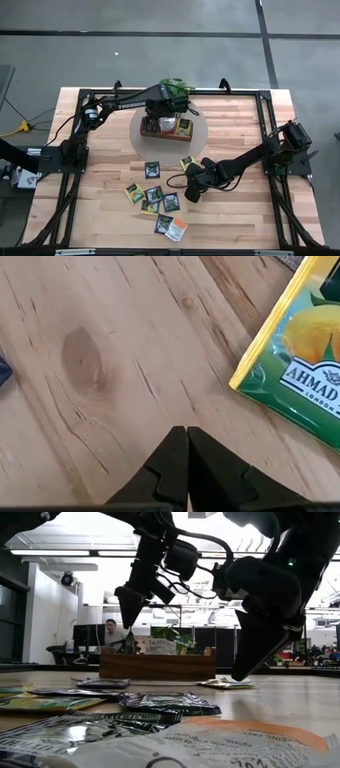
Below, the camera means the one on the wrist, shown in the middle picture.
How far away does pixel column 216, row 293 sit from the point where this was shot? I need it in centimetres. Somewhere near 12.9 centimetres.
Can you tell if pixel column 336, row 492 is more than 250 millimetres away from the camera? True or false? false
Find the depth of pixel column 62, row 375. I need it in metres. 0.130 metres, roughly.
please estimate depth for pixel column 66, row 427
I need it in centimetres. Close to 12.7 centimetres.
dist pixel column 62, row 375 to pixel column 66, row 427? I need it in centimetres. My estimate is 2.2 centimetres.
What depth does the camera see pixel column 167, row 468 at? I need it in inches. I'd estimate 2.9 inches.
